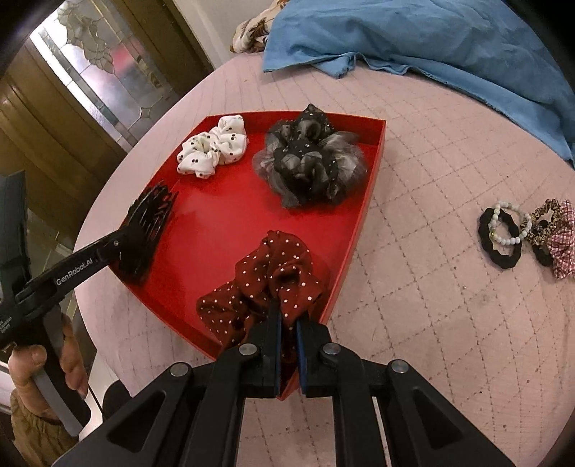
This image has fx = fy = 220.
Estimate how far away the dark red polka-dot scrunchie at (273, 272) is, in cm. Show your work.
Physical span: about 7.7 cm
Opposite edges: (210, 334), (311, 255)
Apparent span = sqrt((311 - 210)^2 + (334 - 255)^2) = 128 px
Depth = focal length * physical span / apparent span = 220 * 7.7 / 128 = 13.2 cm
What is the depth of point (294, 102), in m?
0.280
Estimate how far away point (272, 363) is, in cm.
7.5
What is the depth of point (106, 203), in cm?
35.2
